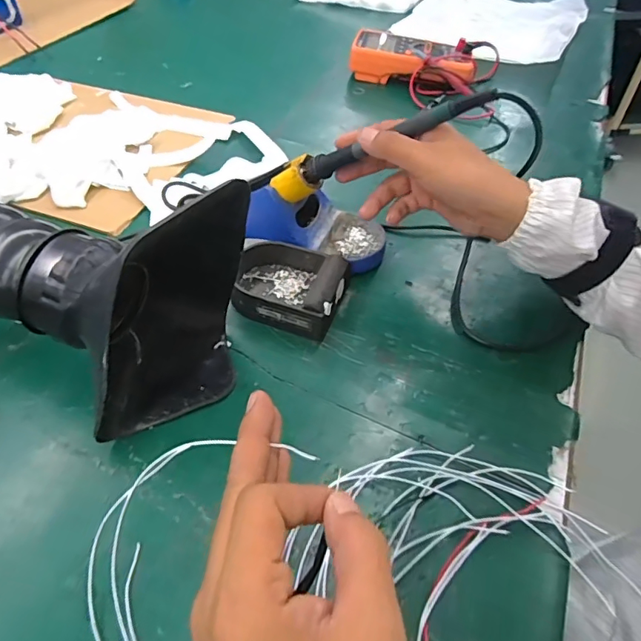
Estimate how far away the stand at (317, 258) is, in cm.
45.3
